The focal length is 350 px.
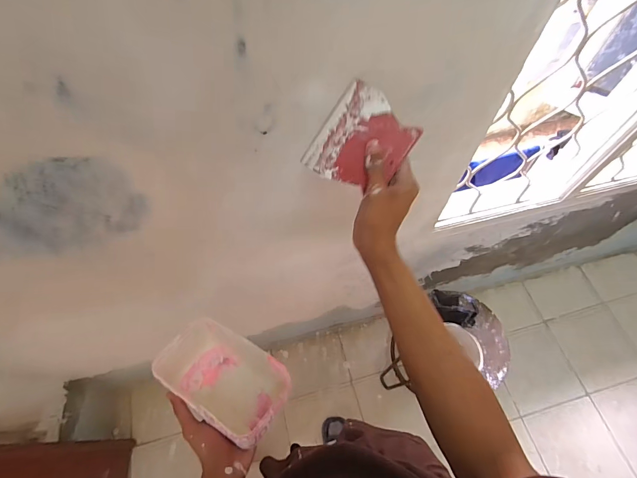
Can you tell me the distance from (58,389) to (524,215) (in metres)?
1.519

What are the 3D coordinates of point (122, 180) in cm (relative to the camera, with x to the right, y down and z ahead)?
(-28.3, -8.7, 50.3)

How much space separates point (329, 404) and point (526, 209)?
1.016 metres

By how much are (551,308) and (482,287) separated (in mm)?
313

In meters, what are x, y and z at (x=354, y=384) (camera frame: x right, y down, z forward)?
(0.148, 0.589, 1.485)

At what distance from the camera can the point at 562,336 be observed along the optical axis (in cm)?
153.8

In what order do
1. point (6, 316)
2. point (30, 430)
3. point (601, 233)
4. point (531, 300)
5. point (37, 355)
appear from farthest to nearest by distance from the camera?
point (531, 300)
point (601, 233)
point (30, 430)
point (37, 355)
point (6, 316)

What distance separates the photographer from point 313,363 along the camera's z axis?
5.029ft

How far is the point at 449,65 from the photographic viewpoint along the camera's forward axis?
1.522 ft

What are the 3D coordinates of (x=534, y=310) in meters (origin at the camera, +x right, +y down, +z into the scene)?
(0.949, 0.308, 1.581)

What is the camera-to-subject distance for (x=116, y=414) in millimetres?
1400

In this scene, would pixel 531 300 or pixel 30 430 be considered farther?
pixel 531 300

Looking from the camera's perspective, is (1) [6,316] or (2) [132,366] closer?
(1) [6,316]

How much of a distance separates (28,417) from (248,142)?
3.525 ft

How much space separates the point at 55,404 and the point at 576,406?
6.103ft

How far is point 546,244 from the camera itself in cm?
136.7

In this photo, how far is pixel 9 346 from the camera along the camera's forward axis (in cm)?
87.0

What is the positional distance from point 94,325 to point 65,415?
0.421 metres

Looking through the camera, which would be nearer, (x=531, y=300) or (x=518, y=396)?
(x=518, y=396)

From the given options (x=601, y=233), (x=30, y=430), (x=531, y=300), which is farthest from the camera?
(x=531, y=300)

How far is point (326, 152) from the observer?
1.444 ft

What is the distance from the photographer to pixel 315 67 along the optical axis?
0.425 m

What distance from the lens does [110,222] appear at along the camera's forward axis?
57.1cm
